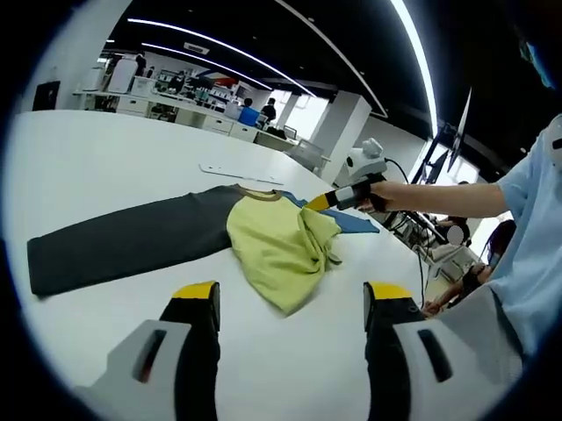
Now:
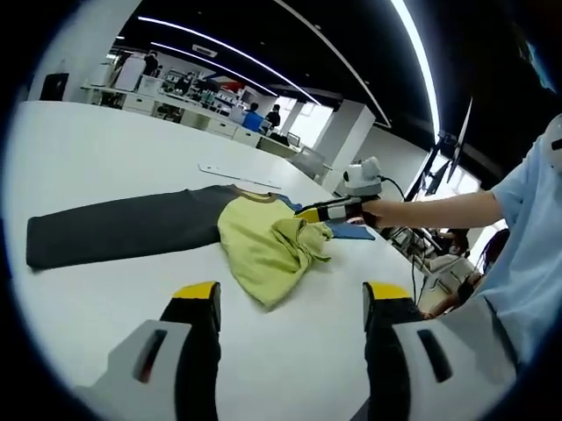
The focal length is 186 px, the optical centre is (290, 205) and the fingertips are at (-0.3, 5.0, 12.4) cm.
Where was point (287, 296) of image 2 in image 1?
[306, 300]
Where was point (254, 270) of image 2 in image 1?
[269, 275]
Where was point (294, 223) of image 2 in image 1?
[302, 222]
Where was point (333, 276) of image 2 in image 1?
[344, 273]
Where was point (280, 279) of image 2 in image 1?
[296, 282]
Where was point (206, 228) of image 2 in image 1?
[215, 234]
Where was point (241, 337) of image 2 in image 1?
[254, 340]
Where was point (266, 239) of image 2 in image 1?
[277, 241]
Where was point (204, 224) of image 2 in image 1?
[212, 230]
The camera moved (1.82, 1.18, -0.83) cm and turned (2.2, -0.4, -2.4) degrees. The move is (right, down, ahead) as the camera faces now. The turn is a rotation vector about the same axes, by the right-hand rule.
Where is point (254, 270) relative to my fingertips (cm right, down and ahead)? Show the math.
Match in image 1: (269, 275)
Lens distortion: too large to triangulate
Depth ≈ 23.9 cm
Right of the camera ≈ -4.9 cm
Down from the camera ≈ 8.9 cm
From the fingertips = (right, down, depth) - fingertips = (-4.9, 8.9, 23.9) - (-0.3, 5.0, 12.4) = (-4.6, 3.9, 11.5) cm
Is that point where the fingertips would close? no
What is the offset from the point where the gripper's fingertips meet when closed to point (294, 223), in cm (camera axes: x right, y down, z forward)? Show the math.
Match in image 1: (302, 222)
Lens distortion: small
Without the rotation = (302, 222) rotated by (-2.2, 0.4, 2.4) degrees = (302, 230)
Disparity in x = 302 - 294 = 8 px, too small to triangulate
Depth ≈ 33.3 cm
Right of the camera = (x - centre x) × depth / focal length = (294 - 290) × 33.3 / 186 = 0.7 cm
Down from the camera = (y - centre y) × depth / focal length = (223 - 205) × 33.3 / 186 = 3.2 cm
From the fingertips = (right, down, depth) - fingertips = (0.7, 3.2, 33.3) - (-0.3, 5.0, 12.4) = (1.0, -1.8, 20.9) cm
Is that point where the fingertips would close? no
